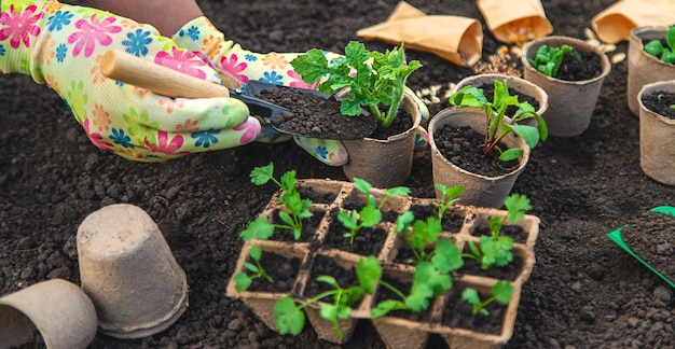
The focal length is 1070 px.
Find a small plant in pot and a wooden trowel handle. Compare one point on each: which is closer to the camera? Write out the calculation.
Small plant in pot: pixel (377, 99), depth ≈ 79.5 cm
Wooden trowel handle: pixel (156, 77), depth ≈ 72.1 cm
Depths: 72.1 < 79.5
Closer: wooden trowel handle
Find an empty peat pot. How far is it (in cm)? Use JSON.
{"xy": [129, 273], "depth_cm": 71.5}
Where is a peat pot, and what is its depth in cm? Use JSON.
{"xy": [464, 177], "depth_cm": 78.4}
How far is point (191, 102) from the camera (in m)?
0.75
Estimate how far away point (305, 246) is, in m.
0.72
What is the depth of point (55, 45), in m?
0.81
